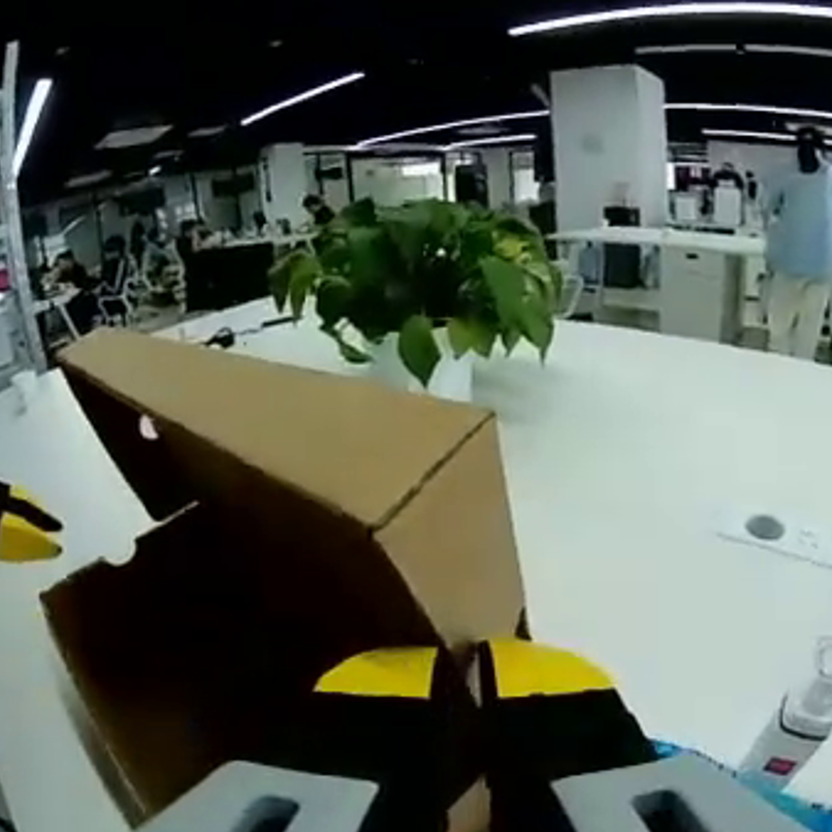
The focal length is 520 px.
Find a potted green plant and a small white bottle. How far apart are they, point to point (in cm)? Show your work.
Potted green plant: pixel (419, 286), depth: about 58.0 cm
Small white bottle: pixel (813, 705), depth: about 15.9 cm
Difference in the image plane: about 33.5 cm
Depth difference = 58.0 - 15.9 = 42.1 cm
Distance = sqrt(difference in the image plane^2 + depth difference^2) = sqrt(33.5^2 + 42.1^2) = 53.8 cm
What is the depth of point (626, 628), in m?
0.34
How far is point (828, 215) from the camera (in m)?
1.91
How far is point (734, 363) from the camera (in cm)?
82.9
